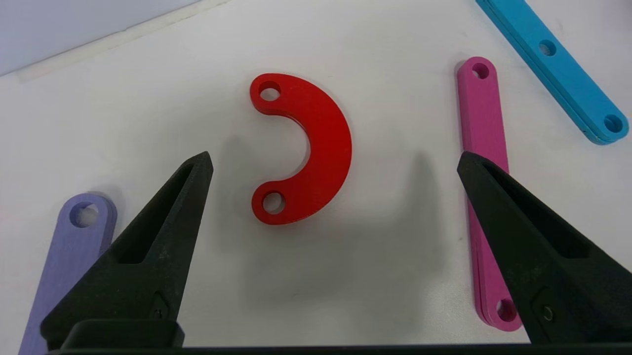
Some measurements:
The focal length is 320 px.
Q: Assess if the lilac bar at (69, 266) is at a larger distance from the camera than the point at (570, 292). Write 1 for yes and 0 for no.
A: 1
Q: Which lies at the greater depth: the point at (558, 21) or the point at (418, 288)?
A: The point at (558, 21)
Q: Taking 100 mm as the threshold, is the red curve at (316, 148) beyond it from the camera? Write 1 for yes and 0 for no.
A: 1
